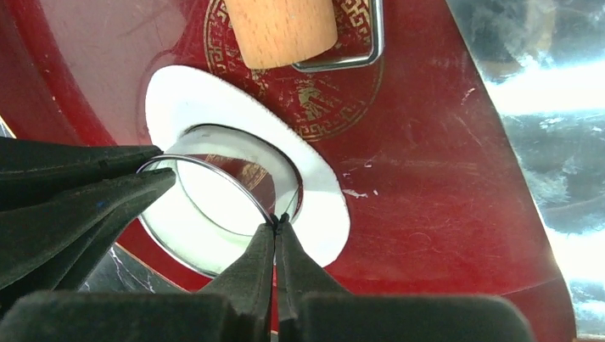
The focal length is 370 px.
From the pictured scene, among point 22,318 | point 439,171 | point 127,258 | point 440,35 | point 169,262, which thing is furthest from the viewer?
point 127,258

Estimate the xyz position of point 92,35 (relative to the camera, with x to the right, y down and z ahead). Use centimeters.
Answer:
(-9.3, -6.0, 15.9)

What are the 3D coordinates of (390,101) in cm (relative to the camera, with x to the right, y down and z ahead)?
(3.1, -2.5, 13.4)

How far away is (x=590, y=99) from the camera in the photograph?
0.106m

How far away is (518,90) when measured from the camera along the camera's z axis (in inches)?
4.38

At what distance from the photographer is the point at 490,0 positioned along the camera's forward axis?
10.6 cm

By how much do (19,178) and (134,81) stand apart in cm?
8.2

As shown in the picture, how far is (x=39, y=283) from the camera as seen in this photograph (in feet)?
0.370

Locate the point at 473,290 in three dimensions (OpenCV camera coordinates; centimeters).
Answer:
(7.9, 5.5, 17.2)

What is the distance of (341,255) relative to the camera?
0.188m

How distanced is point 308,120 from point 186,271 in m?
0.124

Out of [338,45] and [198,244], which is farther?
[198,244]

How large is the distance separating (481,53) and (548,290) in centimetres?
10.5

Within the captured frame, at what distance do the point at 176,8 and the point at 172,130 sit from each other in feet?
0.174

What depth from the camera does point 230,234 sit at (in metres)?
0.183

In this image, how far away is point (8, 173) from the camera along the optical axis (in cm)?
9.4

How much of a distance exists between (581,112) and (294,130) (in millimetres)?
94

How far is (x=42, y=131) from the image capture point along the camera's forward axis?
18.9 centimetres

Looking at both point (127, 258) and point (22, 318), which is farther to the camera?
point (127, 258)

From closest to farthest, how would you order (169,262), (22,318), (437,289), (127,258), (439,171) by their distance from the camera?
1. (22,318)
2. (439,171)
3. (437,289)
4. (169,262)
5. (127,258)

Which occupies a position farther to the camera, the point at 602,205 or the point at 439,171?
the point at 439,171

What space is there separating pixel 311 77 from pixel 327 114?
0.016 metres

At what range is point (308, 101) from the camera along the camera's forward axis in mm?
144
